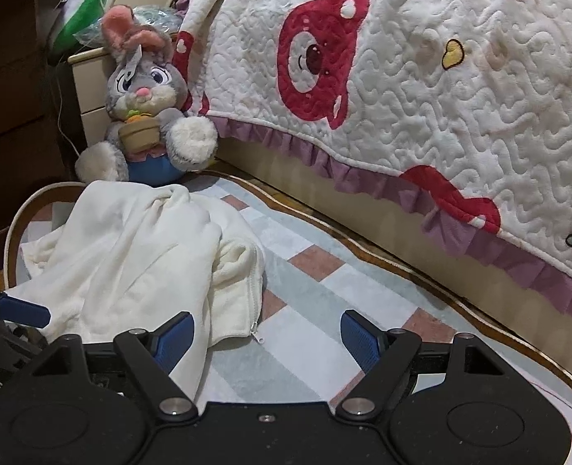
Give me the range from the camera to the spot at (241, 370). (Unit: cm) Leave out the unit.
33.7
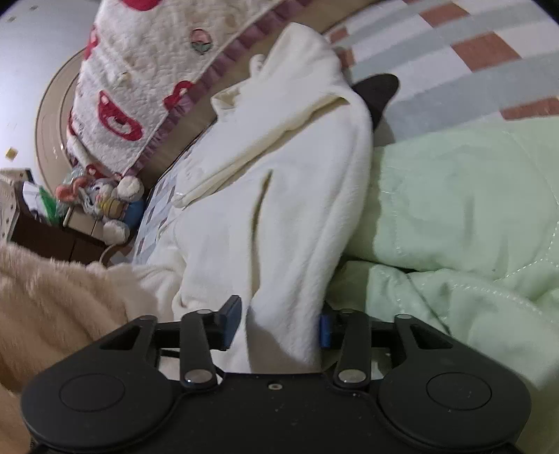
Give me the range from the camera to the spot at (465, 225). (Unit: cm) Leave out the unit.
10.6
